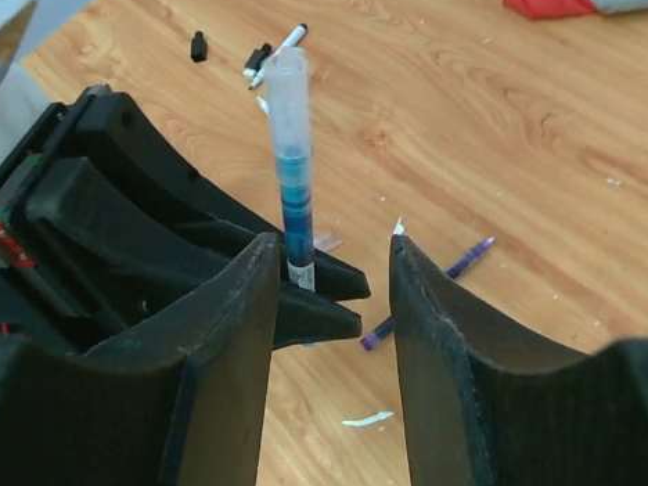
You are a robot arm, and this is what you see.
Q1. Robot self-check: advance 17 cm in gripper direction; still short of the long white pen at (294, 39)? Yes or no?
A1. Yes

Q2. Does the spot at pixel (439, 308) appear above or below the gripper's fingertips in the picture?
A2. In the picture, the spot at pixel (439, 308) is below the gripper's fingertips.

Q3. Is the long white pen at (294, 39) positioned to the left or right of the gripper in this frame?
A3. Left for the long white pen at (294, 39).

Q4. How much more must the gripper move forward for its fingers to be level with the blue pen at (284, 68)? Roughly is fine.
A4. 0.03 m or so.

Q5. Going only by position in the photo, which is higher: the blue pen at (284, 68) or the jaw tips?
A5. In the photo, the blue pen at (284, 68) appears higher than the jaw tips.

